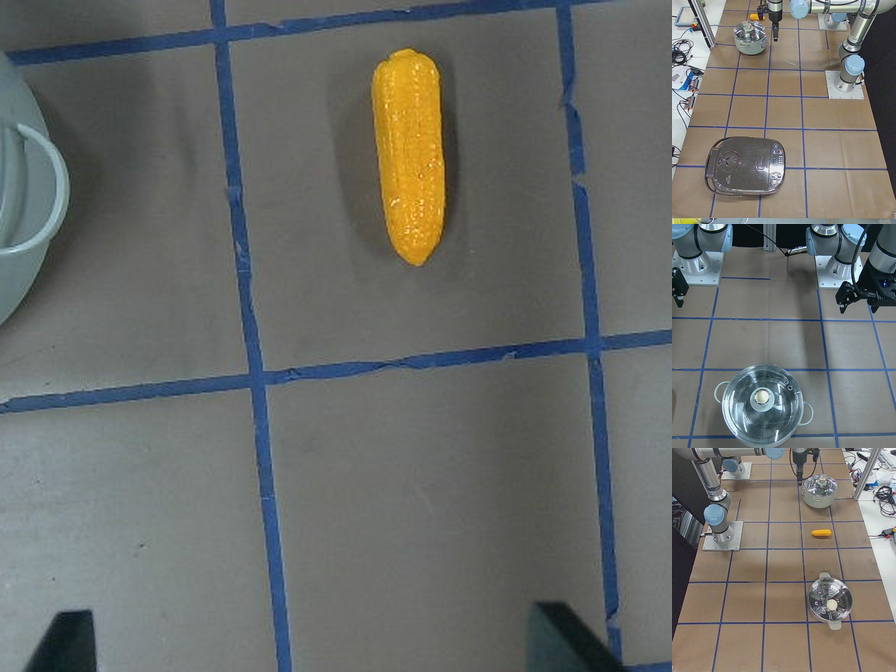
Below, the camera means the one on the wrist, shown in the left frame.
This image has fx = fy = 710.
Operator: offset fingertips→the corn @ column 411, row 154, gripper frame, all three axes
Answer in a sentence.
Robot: Using the gripper's own axes, the move from the fingertips to the corn @ column 411, row 154 is 3.5 in to the right, 6.6 in up and 12.3 in forward.
